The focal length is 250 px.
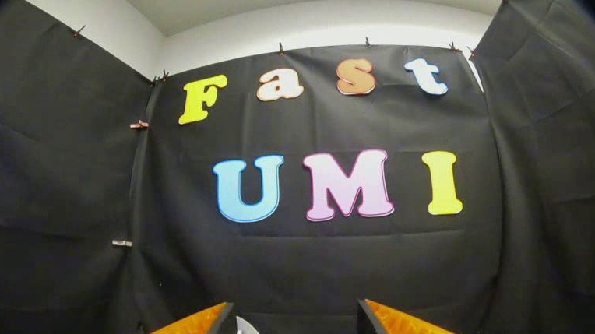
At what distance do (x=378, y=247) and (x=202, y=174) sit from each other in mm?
874

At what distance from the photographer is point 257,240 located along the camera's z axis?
0.99 meters

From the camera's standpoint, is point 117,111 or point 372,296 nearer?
point 372,296

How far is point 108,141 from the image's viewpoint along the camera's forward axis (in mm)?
1169

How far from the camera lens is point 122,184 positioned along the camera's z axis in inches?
46.73

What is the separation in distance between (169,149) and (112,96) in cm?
62.6

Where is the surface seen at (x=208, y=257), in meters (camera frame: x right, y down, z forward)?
(-0.390, 0.440, 0.994)

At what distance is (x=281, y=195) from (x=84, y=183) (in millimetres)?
1003

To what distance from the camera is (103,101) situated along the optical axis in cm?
117.0

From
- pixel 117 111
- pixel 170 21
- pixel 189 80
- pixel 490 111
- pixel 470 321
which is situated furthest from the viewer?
pixel 170 21

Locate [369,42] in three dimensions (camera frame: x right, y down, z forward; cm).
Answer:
(47.0, -96.8, 147.0)

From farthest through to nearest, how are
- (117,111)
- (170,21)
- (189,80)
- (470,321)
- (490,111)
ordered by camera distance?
(170,21), (189,80), (117,111), (490,111), (470,321)

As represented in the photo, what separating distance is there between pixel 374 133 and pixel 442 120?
1.241ft

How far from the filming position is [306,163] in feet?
3.63

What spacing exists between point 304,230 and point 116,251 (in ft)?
3.25

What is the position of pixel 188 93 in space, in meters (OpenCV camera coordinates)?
(-0.703, -0.576, 1.513)

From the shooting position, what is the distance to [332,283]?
87.4cm

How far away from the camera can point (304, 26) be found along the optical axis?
197.6cm

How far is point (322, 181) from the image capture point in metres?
1.06

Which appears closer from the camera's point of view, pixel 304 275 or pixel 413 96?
pixel 304 275

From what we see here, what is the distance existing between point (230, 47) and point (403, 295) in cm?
248.0

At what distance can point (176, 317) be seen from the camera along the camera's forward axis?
0.94 m

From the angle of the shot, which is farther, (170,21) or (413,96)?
(170,21)
